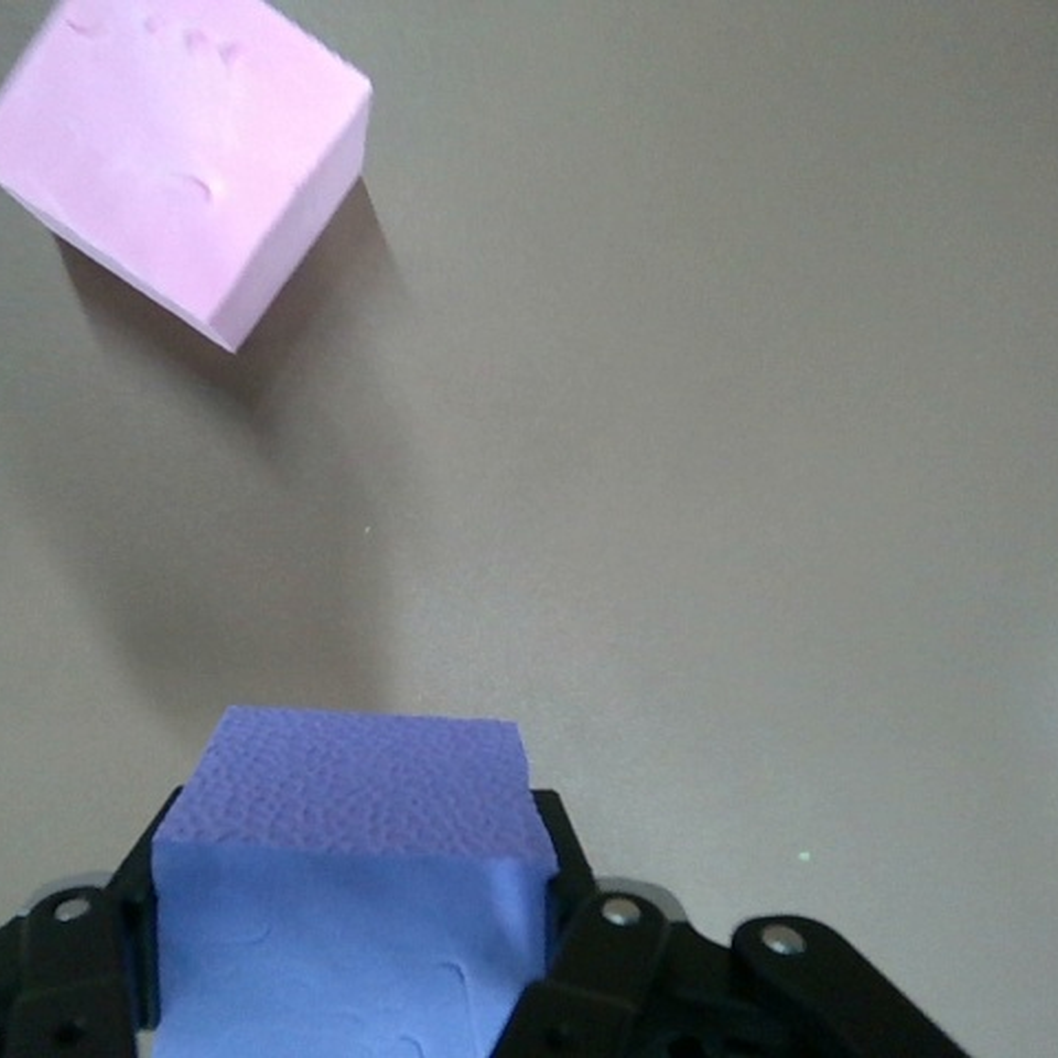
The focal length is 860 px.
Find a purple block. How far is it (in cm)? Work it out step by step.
Pixel: (349, 871)
Edge pixels: (153, 882), (547, 882)
Apparent size = 547 - 153 = 394 px
True size ≈ 5.8 cm
Distance = focal length · true size / apparent size = 860 · 5.8 / 394 = 12.7 cm
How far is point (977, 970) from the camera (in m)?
0.286
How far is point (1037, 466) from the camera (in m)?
0.267
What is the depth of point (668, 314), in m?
0.250
